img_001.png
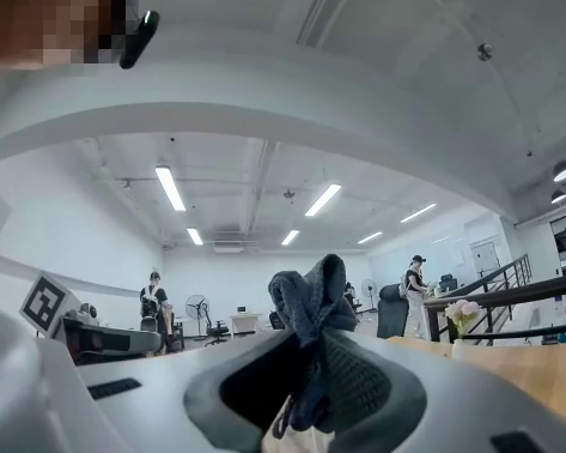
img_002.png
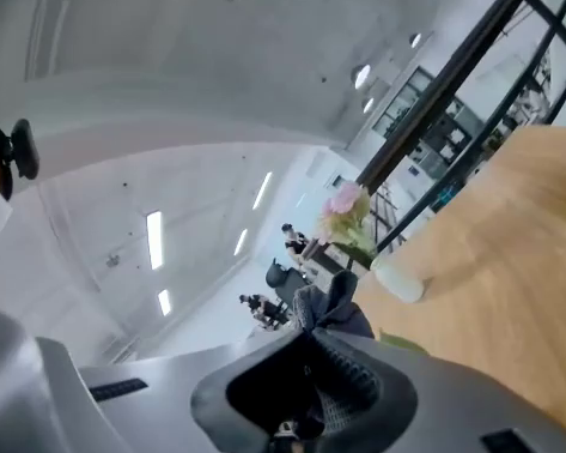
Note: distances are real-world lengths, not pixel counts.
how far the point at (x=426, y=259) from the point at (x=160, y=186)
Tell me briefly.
Just about 3.58 m.
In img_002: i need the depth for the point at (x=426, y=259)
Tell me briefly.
It's 0.36 m away.
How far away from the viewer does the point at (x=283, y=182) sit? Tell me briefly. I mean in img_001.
Roughly 3.83 m.
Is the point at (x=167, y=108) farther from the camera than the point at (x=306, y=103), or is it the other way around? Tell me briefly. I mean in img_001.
I'd go with the point at (x=306, y=103).
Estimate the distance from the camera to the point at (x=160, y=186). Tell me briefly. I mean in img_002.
That's 2.85 m.
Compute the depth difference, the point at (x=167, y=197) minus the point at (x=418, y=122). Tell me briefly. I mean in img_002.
Approximately 2.70 m.
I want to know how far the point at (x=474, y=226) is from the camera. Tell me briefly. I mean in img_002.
Looks like 0.26 m.
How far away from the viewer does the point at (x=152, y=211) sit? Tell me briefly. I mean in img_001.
Around 4.09 m.
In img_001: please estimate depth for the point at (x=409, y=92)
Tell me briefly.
Roughly 1.81 m from the viewpoint.
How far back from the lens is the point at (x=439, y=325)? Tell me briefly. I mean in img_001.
I'd estimate 0.83 m.
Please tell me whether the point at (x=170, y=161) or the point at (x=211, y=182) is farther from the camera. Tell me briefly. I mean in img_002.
The point at (x=211, y=182) is farther.
